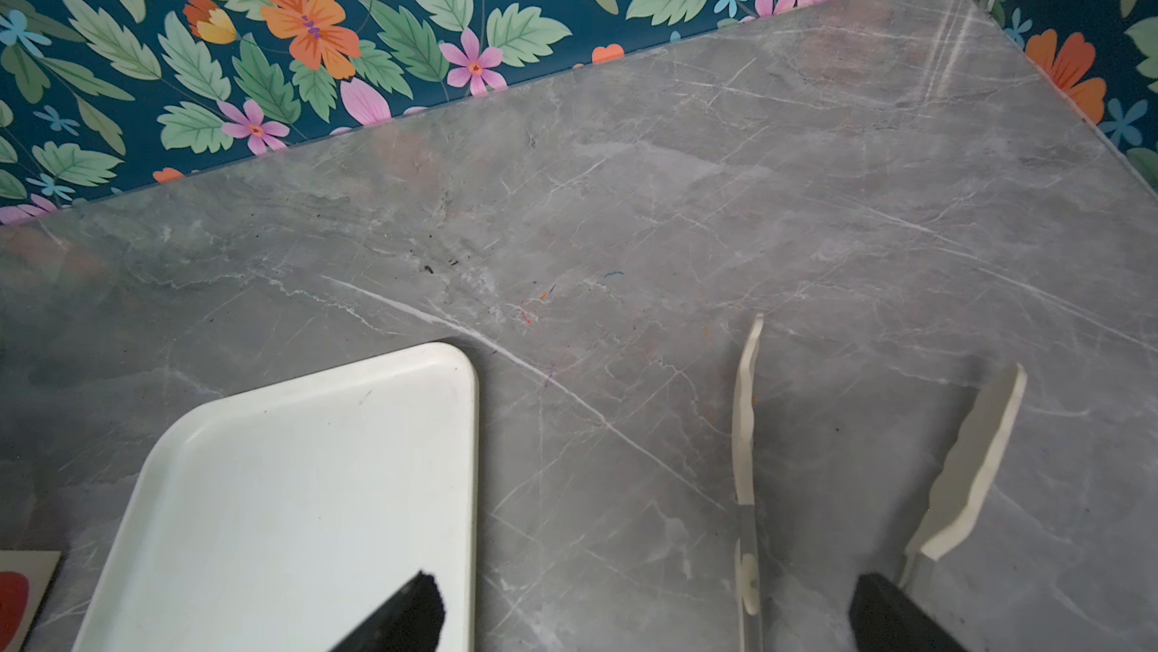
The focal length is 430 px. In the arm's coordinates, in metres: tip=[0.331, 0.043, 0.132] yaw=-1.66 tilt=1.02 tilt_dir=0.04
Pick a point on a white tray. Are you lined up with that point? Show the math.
White tray: at (306, 488)
Spot straight below the gripper: (695, 612)
Offset right in the picture ~ -0.223 m
Offset up in the picture ~ 0.061 m
Picture right, in the arm's axes = (cos(yaw), sin(yaw)) = (cos(-1.66), sin(-1.66)) = (-0.089, -0.996)
Picture up, in the arm's axes = (-sin(yaw), cos(yaw)) = (0.996, -0.089)
Move = offset right * picture right + offset up * picture up = -0.223 * (-0.089, -0.996) + 0.061 * (0.996, -0.089) = (0.081, 0.217) m
Goal = tip + move = (0.331, 0.043) + (0.081, 0.217) = (0.412, 0.260) m
Length of the move = sqrt(0.081**2 + 0.217**2) = 0.232 m
Lined up (within 0.02 m)? 0.232 >= 0.02, so no
